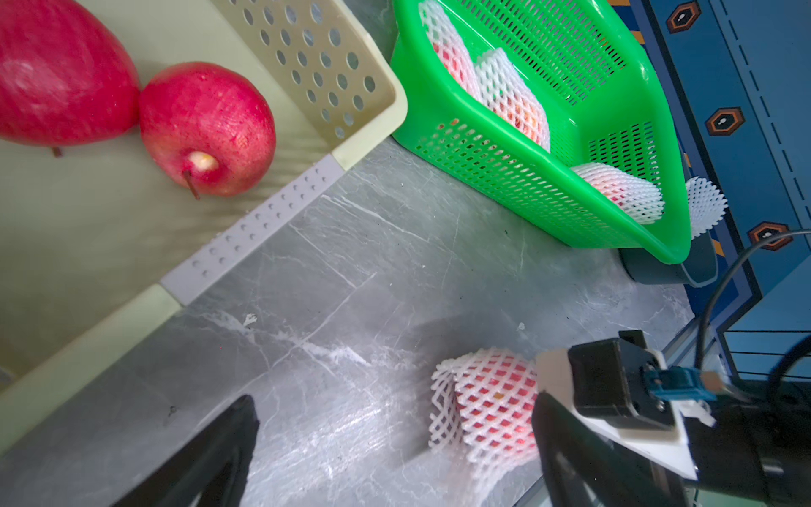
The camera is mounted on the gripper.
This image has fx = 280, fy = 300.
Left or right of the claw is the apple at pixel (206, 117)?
left
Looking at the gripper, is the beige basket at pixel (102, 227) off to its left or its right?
left
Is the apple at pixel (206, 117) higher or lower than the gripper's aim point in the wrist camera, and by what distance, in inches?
up by 3.1 in
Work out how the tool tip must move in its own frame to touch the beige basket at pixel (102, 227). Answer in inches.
left by 6.0 in / up by 1.2 in / forward by 2.9 in
